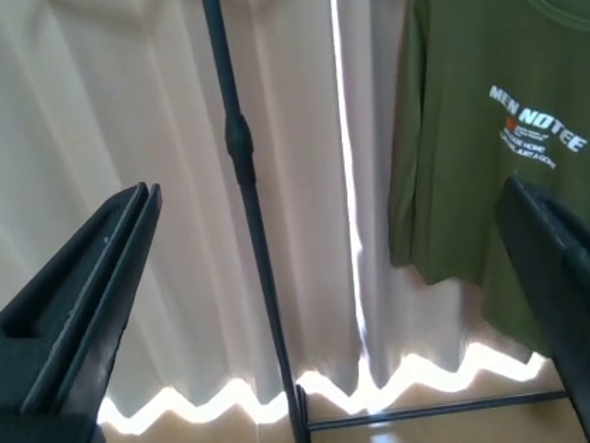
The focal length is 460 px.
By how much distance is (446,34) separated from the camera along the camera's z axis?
627mm

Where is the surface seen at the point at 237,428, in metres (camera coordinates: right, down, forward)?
(-0.154, 0.538, 1.199)

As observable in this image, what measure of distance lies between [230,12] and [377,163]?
0.34 m

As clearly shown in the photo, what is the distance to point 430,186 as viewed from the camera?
0.76m

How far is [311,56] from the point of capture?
70.8 cm

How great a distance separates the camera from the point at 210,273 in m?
1.02

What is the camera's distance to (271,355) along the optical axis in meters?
1.14

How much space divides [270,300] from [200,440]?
0.65m

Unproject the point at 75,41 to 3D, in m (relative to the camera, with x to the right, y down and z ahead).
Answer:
(-0.320, -0.260, 0.660)

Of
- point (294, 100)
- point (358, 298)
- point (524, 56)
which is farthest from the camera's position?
point (358, 298)

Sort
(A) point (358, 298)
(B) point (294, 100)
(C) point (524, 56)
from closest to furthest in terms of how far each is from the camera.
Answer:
(C) point (524, 56)
(B) point (294, 100)
(A) point (358, 298)

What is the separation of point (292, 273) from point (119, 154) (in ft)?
1.49

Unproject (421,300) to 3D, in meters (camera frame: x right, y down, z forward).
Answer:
(0.286, 0.181, 1.062)

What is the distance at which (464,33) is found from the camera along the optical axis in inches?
23.72

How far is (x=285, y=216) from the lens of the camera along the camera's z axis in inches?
37.25

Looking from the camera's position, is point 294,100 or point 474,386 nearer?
point 294,100

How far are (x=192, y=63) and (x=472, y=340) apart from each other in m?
0.93

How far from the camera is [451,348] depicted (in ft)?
3.74

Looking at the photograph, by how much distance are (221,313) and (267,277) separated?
41.9 centimetres

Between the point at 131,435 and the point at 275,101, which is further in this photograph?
the point at 131,435

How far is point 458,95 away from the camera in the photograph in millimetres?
648

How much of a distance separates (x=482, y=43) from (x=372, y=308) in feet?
1.99

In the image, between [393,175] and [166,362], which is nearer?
[393,175]
